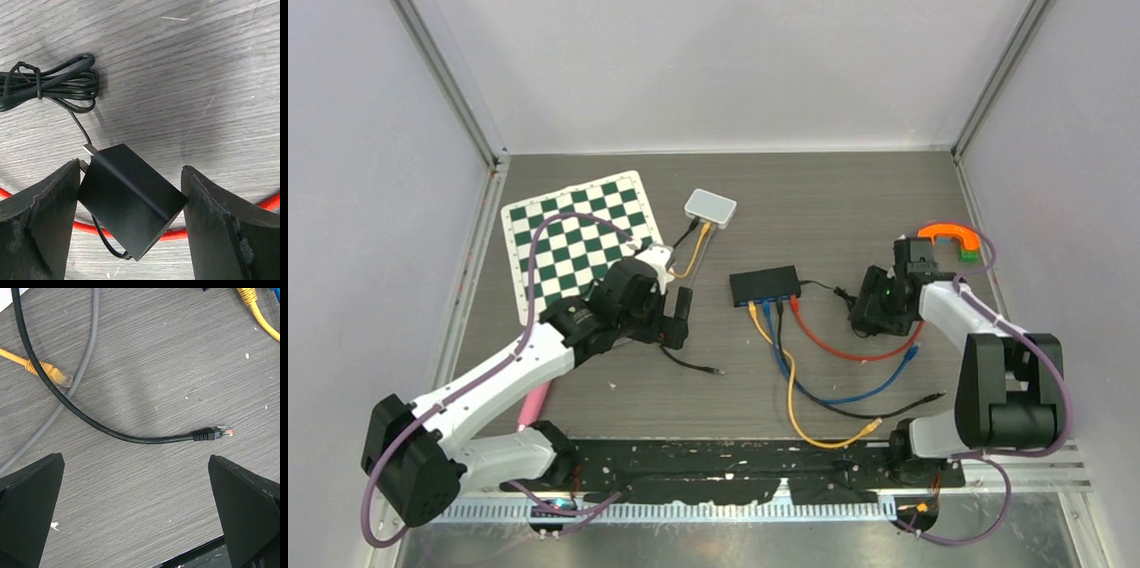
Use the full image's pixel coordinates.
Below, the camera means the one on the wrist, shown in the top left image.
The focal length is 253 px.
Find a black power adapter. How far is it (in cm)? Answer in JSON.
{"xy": [130, 201], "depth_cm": 11.7}
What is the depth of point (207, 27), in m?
0.117
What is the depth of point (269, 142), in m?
0.137
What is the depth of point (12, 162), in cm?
19.4
